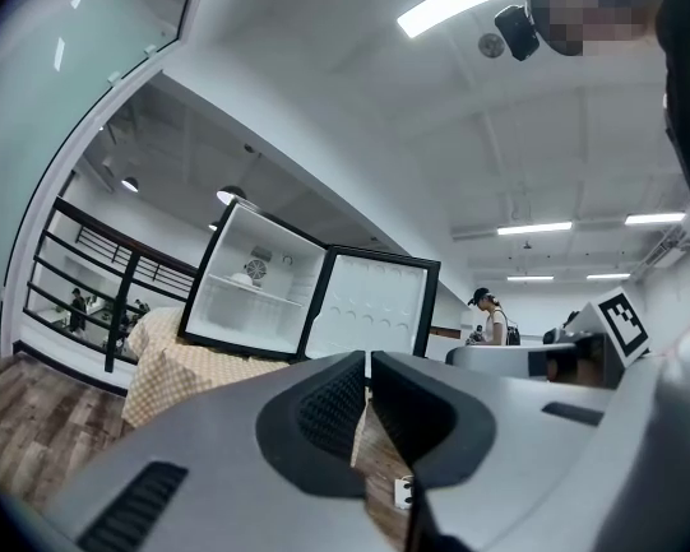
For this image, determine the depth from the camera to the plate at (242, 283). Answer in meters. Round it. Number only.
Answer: 0.66
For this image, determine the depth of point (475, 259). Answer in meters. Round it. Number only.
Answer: 4.55
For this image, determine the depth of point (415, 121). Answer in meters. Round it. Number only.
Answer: 2.07
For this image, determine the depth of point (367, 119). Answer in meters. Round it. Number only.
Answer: 2.12
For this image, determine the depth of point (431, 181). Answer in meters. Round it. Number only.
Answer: 2.96
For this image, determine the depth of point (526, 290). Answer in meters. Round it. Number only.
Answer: 4.35
